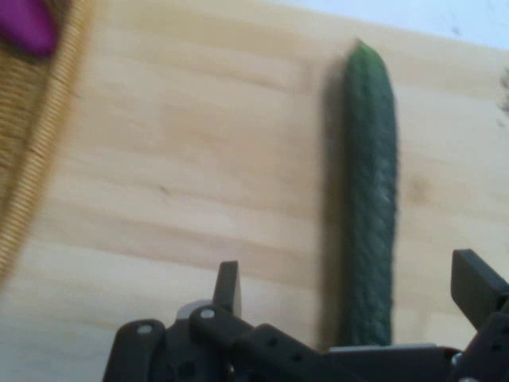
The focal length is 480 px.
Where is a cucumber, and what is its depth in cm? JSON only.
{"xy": [374, 187], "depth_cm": 30.5}
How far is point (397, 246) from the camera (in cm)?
32.7
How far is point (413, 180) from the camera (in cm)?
34.0
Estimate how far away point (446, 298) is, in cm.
32.4
